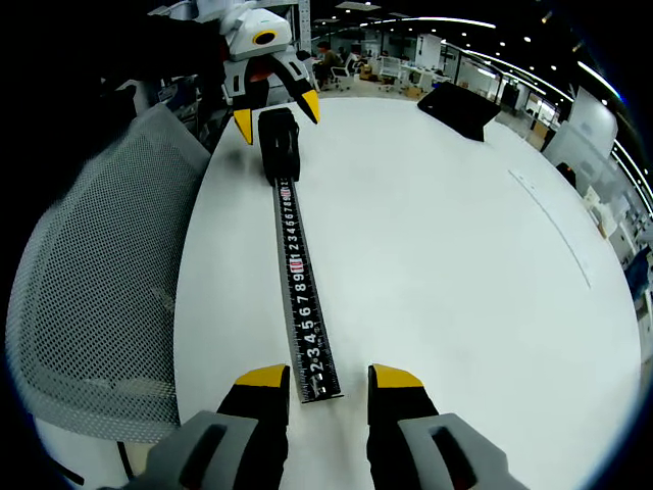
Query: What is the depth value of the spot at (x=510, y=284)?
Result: Approximately 168 mm.
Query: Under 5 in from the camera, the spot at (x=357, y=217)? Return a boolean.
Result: False
